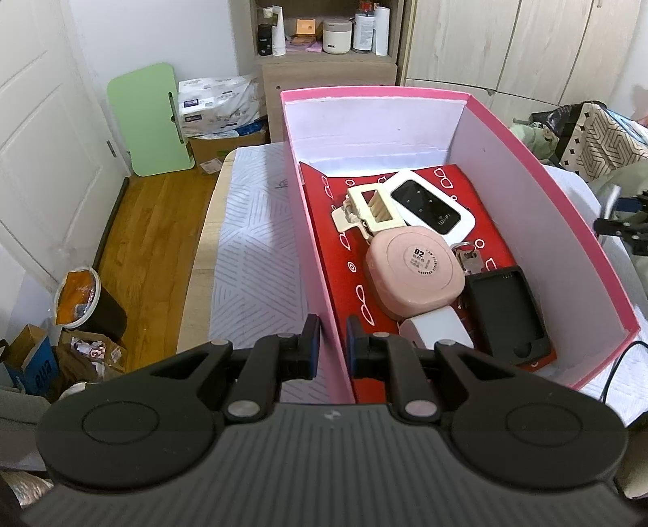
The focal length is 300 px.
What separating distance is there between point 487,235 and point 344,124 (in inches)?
7.26

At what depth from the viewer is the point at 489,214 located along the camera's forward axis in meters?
0.291

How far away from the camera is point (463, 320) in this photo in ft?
0.741

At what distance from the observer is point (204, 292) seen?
0.817ft

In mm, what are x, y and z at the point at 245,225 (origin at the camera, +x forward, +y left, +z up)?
(291, 84, 25)

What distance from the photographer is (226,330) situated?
22.8 cm

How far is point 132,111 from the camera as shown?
1106mm

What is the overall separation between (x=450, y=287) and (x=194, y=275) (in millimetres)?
222

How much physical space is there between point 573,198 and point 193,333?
540 millimetres

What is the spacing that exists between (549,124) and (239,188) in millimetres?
1238

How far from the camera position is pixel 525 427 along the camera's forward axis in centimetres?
4.6

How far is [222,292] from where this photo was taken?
249 mm

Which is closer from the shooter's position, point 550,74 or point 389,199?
point 389,199

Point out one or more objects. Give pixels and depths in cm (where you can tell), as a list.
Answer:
- round pink case (415, 272): 22.3 cm
- red sheet (328, 227): 25.6 cm
- quilted bed cover (259, 243): 27.8 cm
- cream hair clip (371, 211)
- pink box (506, 195): 25.7 cm
- black holder (508, 312): 21.6 cm

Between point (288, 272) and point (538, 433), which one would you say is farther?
point (288, 272)

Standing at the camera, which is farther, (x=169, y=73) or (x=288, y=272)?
(x=169, y=73)

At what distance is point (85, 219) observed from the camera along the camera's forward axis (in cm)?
99.5

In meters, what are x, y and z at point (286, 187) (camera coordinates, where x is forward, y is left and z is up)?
(0.322, 0.048, 0.069)
